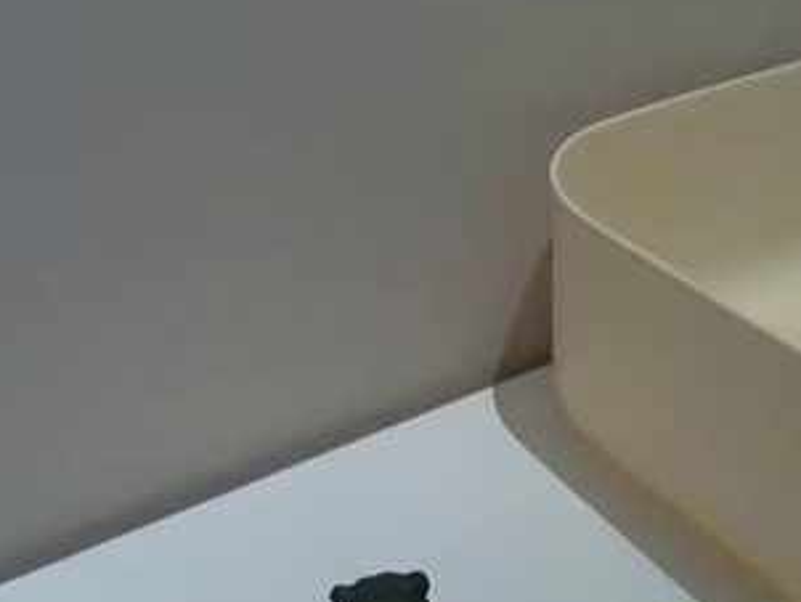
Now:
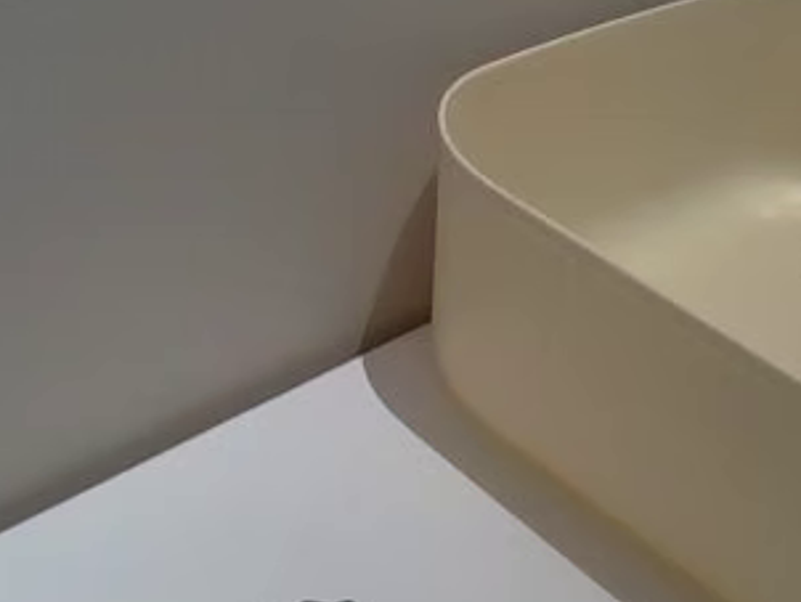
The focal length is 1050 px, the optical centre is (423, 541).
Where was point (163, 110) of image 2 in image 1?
[298, 162]
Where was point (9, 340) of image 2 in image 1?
[169, 351]
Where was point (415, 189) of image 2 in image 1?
[544, 234]
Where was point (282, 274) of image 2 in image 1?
[412, 307]
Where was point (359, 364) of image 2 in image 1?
[488, 394]
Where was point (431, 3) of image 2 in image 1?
[545, 69]
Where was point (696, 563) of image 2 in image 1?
[780, 572]
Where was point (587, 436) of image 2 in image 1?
[678, 450]
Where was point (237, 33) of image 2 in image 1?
[362, 98]
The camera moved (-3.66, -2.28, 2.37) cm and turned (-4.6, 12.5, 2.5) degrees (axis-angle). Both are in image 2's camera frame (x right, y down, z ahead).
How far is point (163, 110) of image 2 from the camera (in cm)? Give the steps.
In image 1: (298, 162)
Lens distortion: small
With the camera's turn undone = (298, 162) rotated by (4.6, -12.5, -2.5) degrees = (26, 51)
Disparity in x = 26 - 163 = -137 px
Pixels from centre = 26 - 423 = -397 px
Depth = (focal length * move right - pixels from centre * move ahead) / disparity = (1050 * (-3.66) - (-397) * 2.37) / (-137) = (-3843 - (-940.89)) / (-137) = -2902.11 / (-137) = 21.2 cm
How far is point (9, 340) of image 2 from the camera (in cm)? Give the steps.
In image 1: (169, 351)
Lens distortion: small
With the camera's turn undone = (169, 351) rotated by (4.6, -12.5, -2.5) degrees = (-110, 260)
Disparity in x = -110 - 9 = -119 px
Pixels from centre = -110 - 423 = -533 px
Depth = (focal length * move right - pixels from centre * move ahead) / disparity = (1050 * (-3.66) - (-533) * 2.37) / (-119) = (-3843 - (-1263.21)) / (-119) = -2579.79 / (-119) = 21.7 cm
